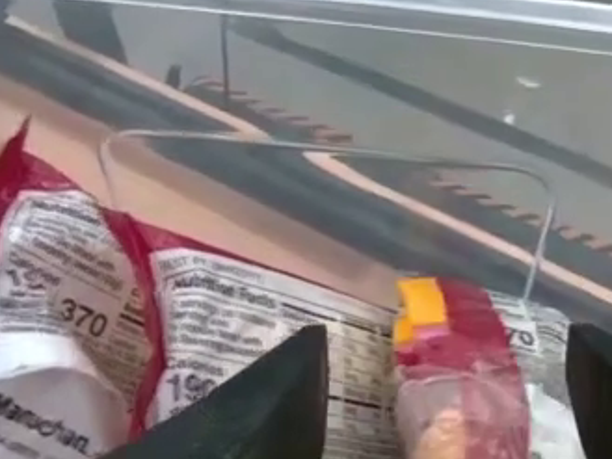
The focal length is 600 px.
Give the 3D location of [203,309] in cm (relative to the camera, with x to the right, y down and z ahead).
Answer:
(-2.3, 1.8, 14.3)

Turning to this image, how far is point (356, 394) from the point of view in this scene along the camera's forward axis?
151mm

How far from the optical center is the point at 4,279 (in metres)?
0.138

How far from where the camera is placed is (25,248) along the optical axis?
14.3 cm

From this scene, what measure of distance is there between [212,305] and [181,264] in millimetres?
13

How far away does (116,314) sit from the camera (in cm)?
14.2

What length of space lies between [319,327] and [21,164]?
93 millimetres

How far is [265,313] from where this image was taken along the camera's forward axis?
5.91 inches

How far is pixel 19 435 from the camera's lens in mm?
123

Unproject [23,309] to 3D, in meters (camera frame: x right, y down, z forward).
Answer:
(-0.058, 0.017, 0.135)

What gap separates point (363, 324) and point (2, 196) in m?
0.092

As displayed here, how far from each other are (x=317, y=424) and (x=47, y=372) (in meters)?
0.063

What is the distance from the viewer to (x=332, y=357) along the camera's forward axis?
15.4 centimetres

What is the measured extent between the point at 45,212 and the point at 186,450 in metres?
0.102

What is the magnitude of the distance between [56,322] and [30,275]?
0.042 feet

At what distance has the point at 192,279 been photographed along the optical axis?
0.147 meters

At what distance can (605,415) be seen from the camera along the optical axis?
0.274ft

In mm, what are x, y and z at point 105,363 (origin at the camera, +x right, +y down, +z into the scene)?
(-42, 28, 135)
